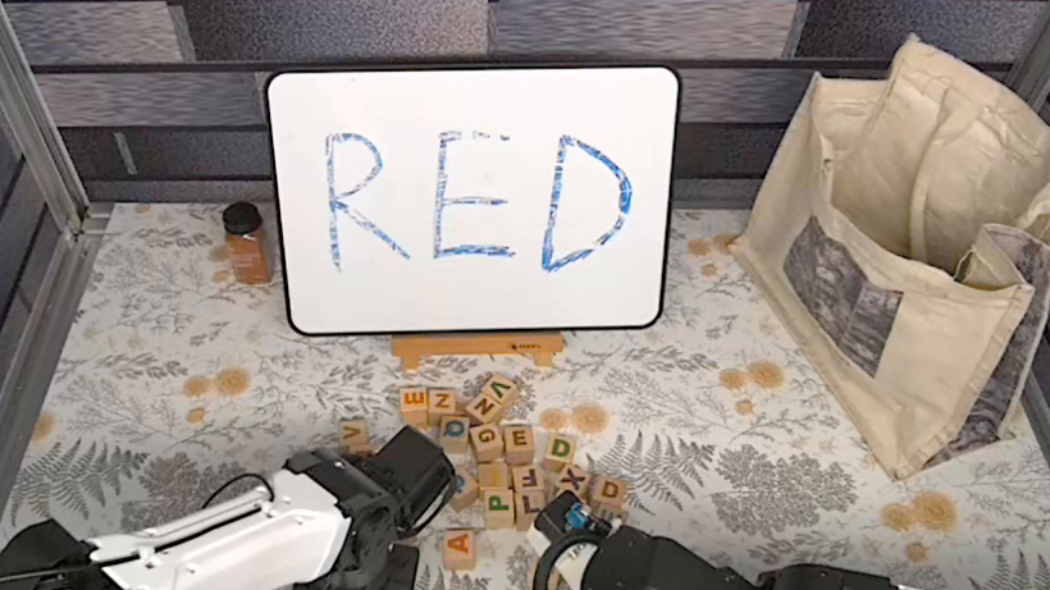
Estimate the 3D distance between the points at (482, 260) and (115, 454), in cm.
44.8
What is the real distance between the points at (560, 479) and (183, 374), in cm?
45.0
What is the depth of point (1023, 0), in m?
1.041
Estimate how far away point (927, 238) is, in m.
1.054
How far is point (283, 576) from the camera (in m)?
0.592
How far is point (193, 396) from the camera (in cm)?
105.4
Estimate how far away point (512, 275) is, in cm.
101.5
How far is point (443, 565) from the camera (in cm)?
91.8
